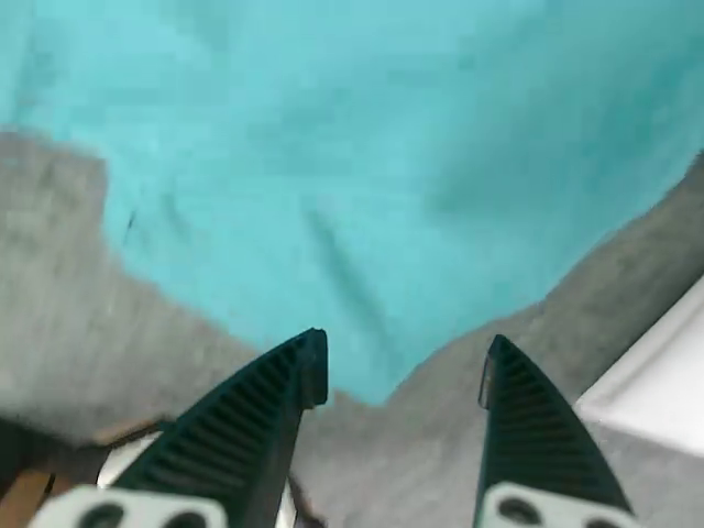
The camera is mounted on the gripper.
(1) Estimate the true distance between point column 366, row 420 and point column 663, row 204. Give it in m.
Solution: It's about 0.157 m.
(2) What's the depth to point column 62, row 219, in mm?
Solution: The camera is 195 mm from point column 62, row 219.
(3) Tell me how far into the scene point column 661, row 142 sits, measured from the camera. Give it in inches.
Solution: That's 6.1 in.
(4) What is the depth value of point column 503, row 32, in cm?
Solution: About 14.2 cm from the camera.
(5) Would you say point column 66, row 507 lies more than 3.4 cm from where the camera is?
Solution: Yes.
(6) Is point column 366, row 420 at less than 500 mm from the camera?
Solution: Yes.
